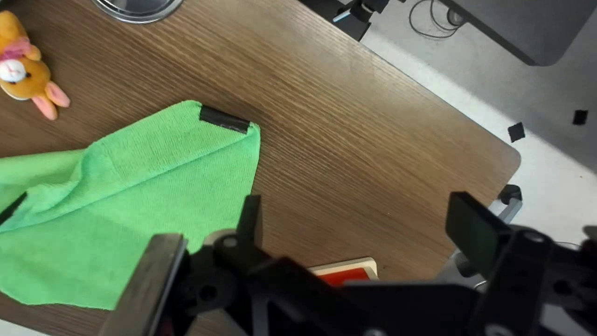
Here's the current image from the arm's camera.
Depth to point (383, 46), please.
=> around 1065 millimetres
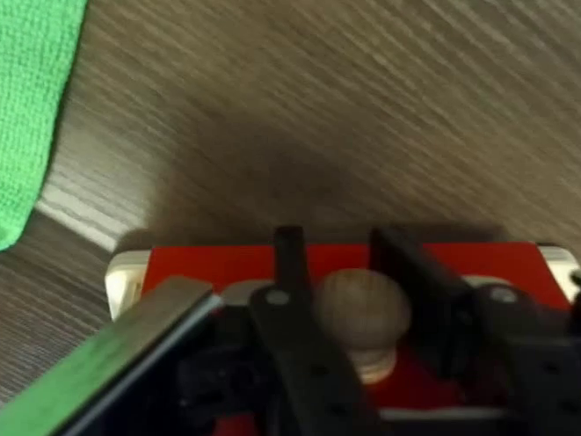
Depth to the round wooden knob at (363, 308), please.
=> around 158 millimetres
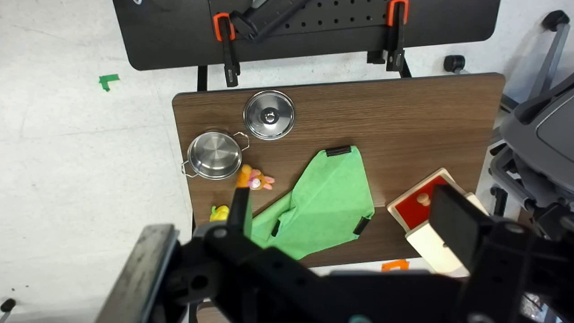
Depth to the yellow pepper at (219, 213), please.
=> around 725 millimetres
